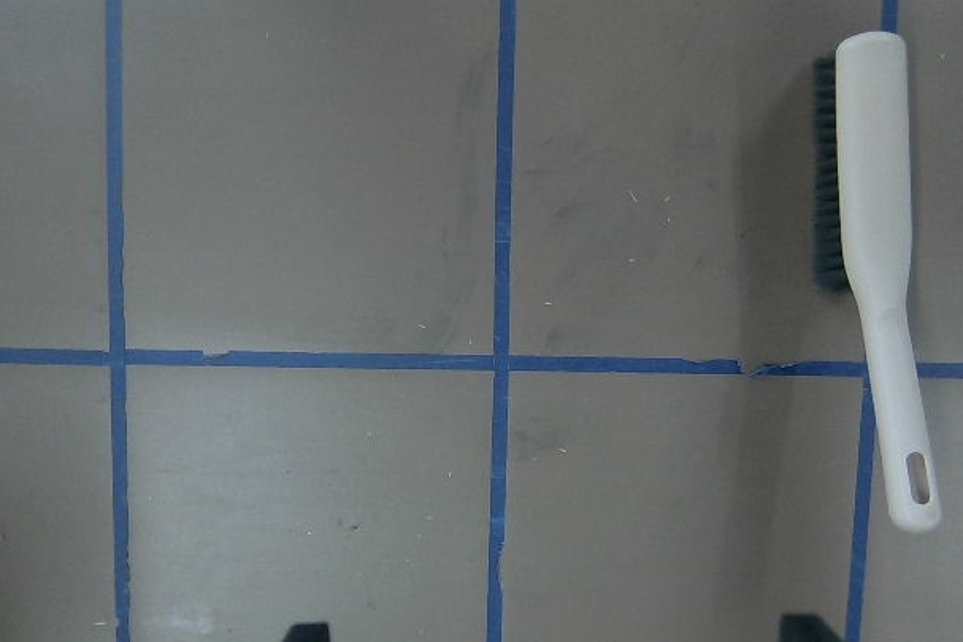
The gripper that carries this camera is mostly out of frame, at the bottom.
[request] Report fingertip-to-white brush handle near (874,164) range. Use cm.
[reply] 36.3 centimeters
